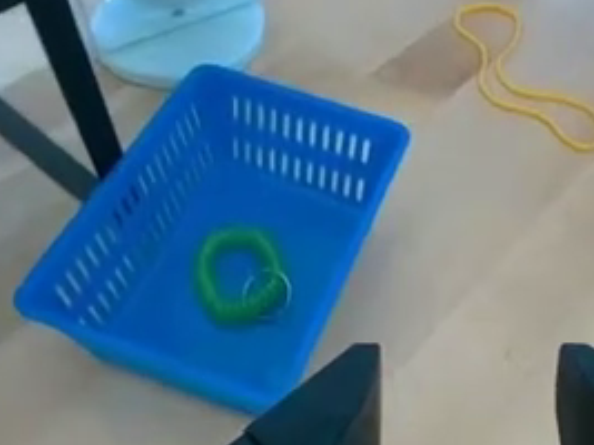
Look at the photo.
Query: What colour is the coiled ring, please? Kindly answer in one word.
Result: Green
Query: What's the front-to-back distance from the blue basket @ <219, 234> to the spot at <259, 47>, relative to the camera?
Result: 10.1 centimeters
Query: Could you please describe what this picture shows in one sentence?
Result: A blue plastic basket holding a green coiled ring with a metal loop sits on a light wood-look surface, with a yellow cord, a pale blue round object and dark bars nearby, and dark gripper fingers at the bottom edge.
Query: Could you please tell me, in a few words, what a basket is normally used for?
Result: Holding and organising small items
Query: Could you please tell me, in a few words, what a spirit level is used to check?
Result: Whether a surface is level or plumb
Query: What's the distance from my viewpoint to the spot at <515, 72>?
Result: 45.2 centimeters
